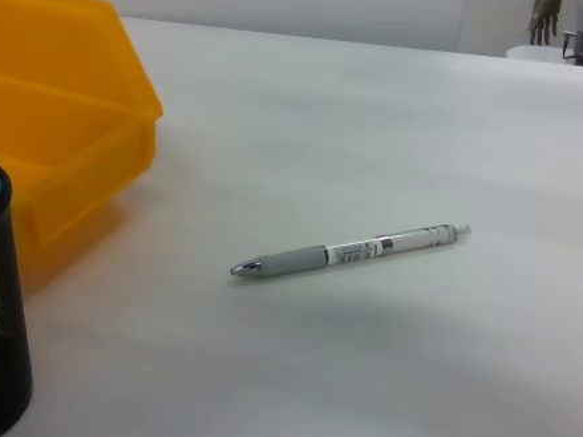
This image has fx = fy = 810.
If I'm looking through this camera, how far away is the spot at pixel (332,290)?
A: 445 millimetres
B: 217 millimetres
A: 445 millimetres
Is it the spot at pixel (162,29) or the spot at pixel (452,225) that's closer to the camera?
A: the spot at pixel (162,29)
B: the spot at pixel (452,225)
B: the spot at pixel (452,225)
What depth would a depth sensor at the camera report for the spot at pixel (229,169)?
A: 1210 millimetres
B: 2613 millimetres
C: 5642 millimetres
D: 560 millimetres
D: 560 millimetres
